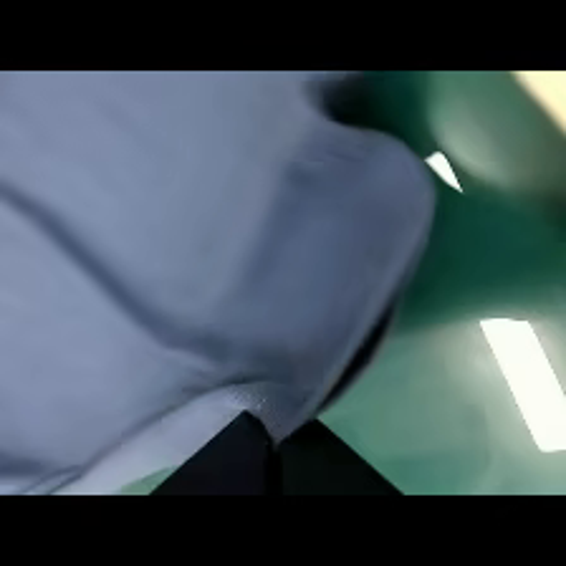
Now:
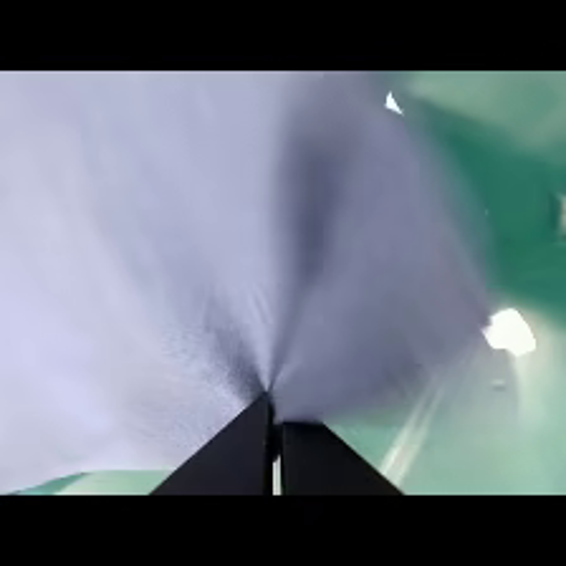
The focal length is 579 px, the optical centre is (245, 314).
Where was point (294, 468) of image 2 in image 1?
on the gripper
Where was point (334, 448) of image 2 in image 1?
on the gripper
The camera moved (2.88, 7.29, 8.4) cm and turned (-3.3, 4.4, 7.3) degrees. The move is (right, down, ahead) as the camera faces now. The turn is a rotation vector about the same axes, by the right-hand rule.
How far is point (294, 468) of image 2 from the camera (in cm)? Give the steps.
Same point in image 1: it moves with the camera, so can't triangulate
Depth by eye ≈ 13.9 cm
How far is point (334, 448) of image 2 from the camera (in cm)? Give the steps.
Same point in image 1: it moves with the camera, so can't triangulate
Depth by eye ≈ 14.9 cm
